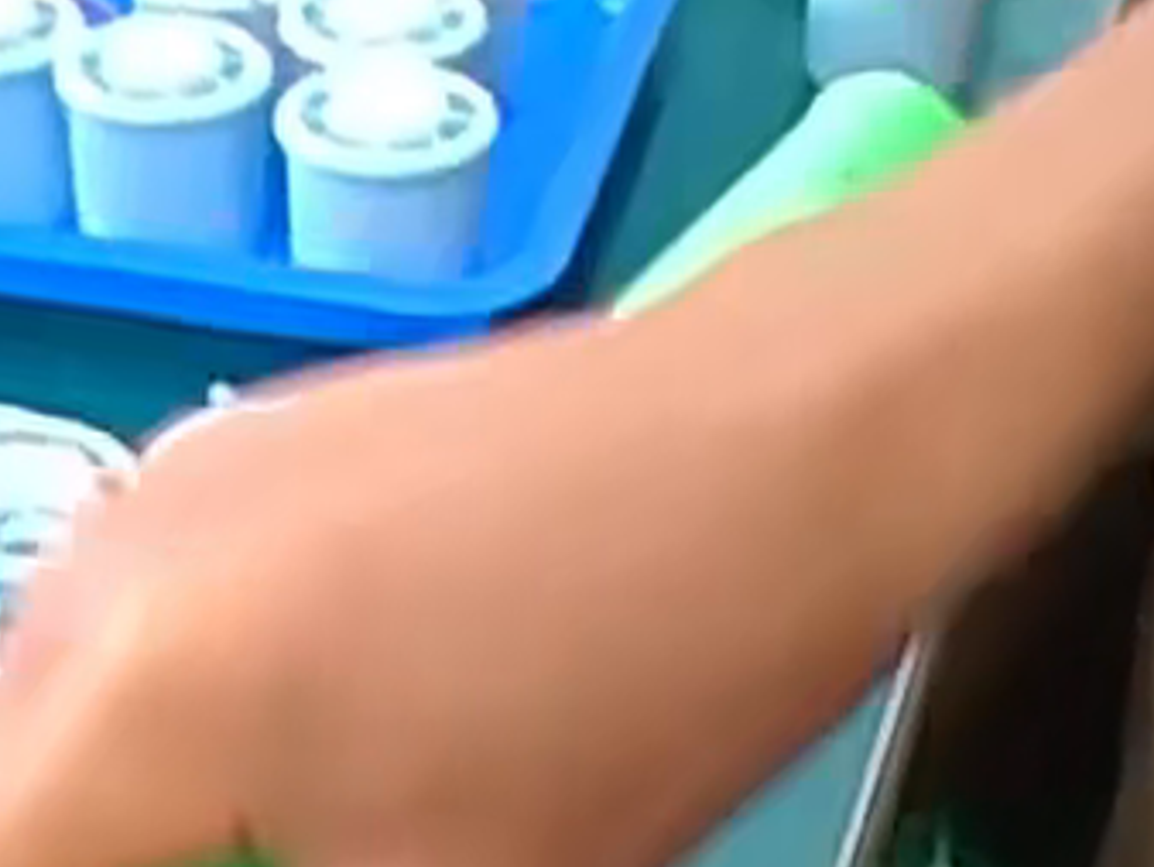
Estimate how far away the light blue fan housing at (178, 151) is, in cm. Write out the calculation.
Edge pixels: (169, 13), (169, 255)
Physical size ≈ 6.7 cm
Apparent size = 255 - 13 = 242 px
Focal length ≈ 2620 px
Depth = focal length · physical size / apparent size = 2620 · 6.7 / 242 = 72.5 cm
